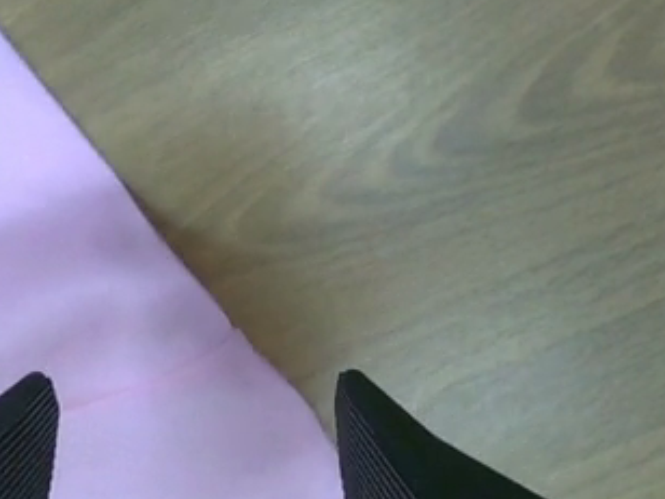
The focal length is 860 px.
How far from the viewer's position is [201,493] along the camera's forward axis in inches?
8.45

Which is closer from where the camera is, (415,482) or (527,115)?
(415,482)

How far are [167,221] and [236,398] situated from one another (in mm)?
48

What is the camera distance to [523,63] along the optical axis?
0.702 ft

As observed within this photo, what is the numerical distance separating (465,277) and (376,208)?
2.8 cm

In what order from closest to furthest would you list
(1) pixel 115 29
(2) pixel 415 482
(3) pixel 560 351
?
(2) pixel 415 482 → (1) pixel 115 29 → (3) pixel 560 351

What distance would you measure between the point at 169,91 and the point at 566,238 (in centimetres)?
10.4

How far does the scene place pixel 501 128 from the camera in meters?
0.215

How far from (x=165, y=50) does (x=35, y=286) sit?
0.216 feet

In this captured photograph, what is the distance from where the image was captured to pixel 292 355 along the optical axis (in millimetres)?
214

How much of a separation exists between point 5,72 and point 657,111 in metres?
0.158

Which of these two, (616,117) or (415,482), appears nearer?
(415,482)

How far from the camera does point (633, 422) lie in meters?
0.226

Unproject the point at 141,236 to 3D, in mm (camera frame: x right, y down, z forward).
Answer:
(-47, -3, 207)

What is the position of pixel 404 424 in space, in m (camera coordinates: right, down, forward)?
(0.010, 0.024, 0.119)

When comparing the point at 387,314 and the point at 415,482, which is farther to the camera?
the point at 387,314

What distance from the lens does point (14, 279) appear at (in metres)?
0.204

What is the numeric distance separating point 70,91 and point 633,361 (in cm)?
15.5

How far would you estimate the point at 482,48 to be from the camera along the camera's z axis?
0.213 m

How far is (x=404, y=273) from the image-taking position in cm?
21.5

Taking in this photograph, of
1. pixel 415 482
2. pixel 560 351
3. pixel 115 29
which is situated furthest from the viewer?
pixel 560 351

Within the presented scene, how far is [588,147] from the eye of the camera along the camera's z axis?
21.8cm

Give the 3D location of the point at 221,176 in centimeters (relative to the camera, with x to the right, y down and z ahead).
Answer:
(-2.7, -1.8, 20.8)
